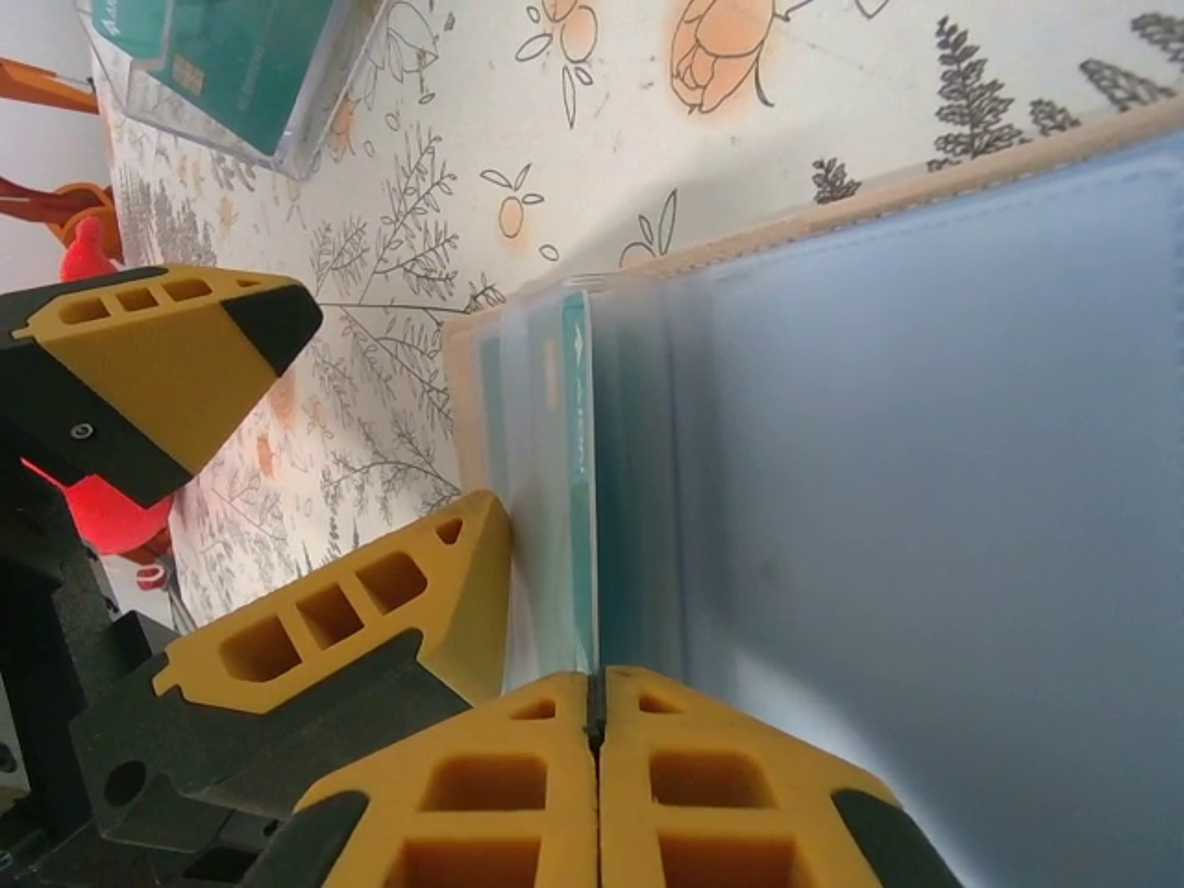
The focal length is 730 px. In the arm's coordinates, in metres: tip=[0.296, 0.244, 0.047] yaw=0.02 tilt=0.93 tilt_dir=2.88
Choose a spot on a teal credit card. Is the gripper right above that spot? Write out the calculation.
Teal credit card: pixel (515, 352)
Spot straight below the gripper: (750, 639)
Offset right in the picture ≈ -0.058 m
Offset up in the picture ≈ 0.039 m
Picture right, in the arm's axes = (cos(yaw), sin(yaw)) = (cos(0.02), sin(0.02)) = (1.000, 0.020)
Picture up, in the arm's axes = (-sin(yaw), cos(yaw)) = (-0.020, 1.000)
Move = offset right · picture right + offset up · picture up = -0.058 · (1.000, 0.020) + 0.039 · (-0.020, 1.000) = (-0.059, 0.038) m
Target = tip + move = (0.296, 0.244) + (-0.059, 0.038) = (0.237, 0.282) m
Distance to move = √((-0.059)² + 0.038²) = 0.070 m
Lined up (within 0.02 m)? 0.070 ≥ 0.02, so no
